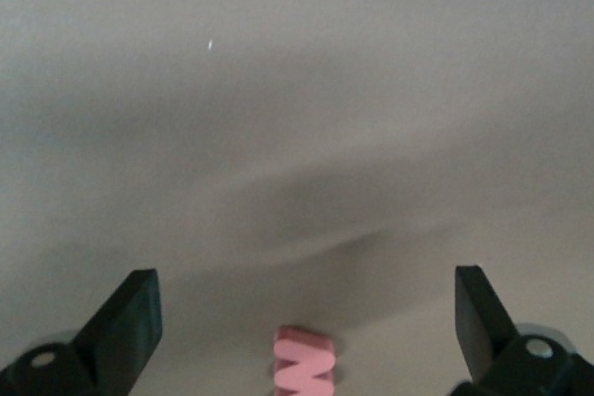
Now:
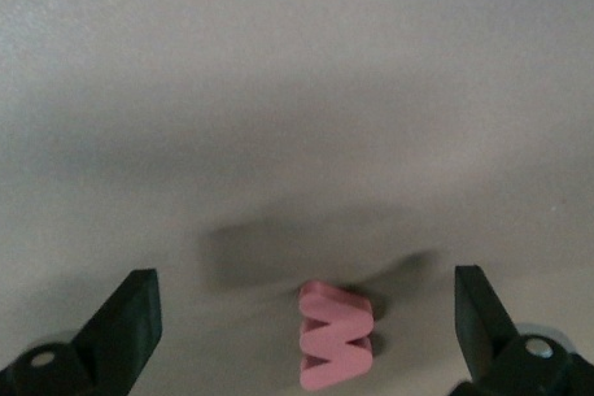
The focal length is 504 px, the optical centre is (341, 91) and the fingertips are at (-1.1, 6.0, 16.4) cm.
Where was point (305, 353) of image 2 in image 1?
[278, 386]
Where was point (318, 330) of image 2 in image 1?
[289, 368]
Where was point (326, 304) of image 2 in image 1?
[296, 346]
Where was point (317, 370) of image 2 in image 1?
out of view
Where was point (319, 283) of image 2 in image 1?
[291, 329]
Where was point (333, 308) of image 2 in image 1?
[302, 349]
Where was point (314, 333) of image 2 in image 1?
[286, 370]
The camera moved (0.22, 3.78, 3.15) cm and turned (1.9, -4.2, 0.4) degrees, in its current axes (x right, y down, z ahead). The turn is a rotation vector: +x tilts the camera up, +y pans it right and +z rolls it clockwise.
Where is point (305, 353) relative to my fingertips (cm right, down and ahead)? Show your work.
Match in image 1: (278, 386)
Lens distortion: small
Without the rotation = (278, 386) rotated by (-1.9, 4.2, -0.4) degrees = (316, 407)
Disparity in y = 407 - 353 = 54 px
Pixels from centre = 407 - 91 = 316 px
Depth = (focal length × move down - pixels from centre × move ahead) / disparity = (504 × 3.78 - 316 × 3.15) / 54 = (1905.12 - 995.4) / 54 = 909.72 / 54 = 16.8 cm
Right of the camera = (x - centre x) × depth / focal length = (305 - 341) × 16.8 / 504 = -1.2 cm
Down from the camera = (y - centre y) × depth / focal length = (353 - 91) × 16.8 / 504 = 8.7 cm
Offset = (right, down, depth) - fingertips = (-1.2, 8.7, 16.8) - (-1.1, 6.0, 16.4) = (-0.1, 2.7, 0.4) cm
Between the fingers? no
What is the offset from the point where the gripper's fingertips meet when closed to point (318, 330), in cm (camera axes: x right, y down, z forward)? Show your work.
Match in image 1: (289, 368)
Lens distortion: small
Without the rotation = (289, 368) rotated by (-1.9, 4.2, -0.4) degrees = (328, 389)
Disparity in y = 389 - 330 = 59 px
Pixels from centre = 389 - 91 = 298 px
Depth = (focal length × move down - pixels from centre × move ahead) / disparity = (504 × 3.78 - 298 × 3.15) / 59 = (1905.12 - 938.7) / 59 = 966.42 / 59 = 16.4 cm
Right of the camera = (x - centre x) × depth / focal length = (318 - 341) × 16.4 / 504 = -0.7 cm
Down from the camera = (y - centre y) × depth / focal length = (330 - 91) × 16.4 / 504 = 7.8 cm
Offset = (right, down, depth) - fingertips = (-0.7, 7.8, 16.4) - (-1.1, 6.0, 16.4) = (0.4, 1.8, 0.0) cm
Between the fingers? no
